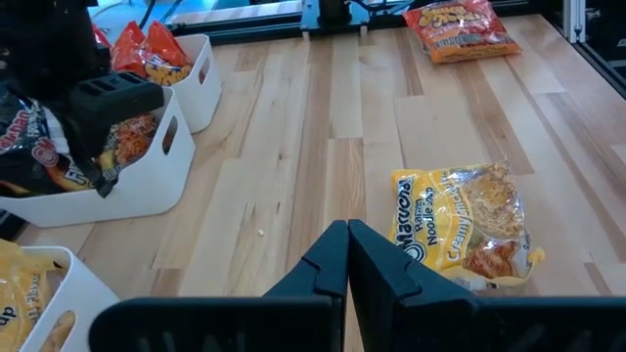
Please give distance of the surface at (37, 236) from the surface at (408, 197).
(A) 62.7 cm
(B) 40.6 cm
(B) 40.6 cm

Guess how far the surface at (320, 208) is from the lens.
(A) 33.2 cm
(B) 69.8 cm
(A) 33.2 cm

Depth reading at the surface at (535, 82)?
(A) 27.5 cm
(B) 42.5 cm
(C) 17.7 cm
(B) 42.5 cm

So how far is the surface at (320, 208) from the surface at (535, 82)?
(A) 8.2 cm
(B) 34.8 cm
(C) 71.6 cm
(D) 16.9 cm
(B) 34.8 cm

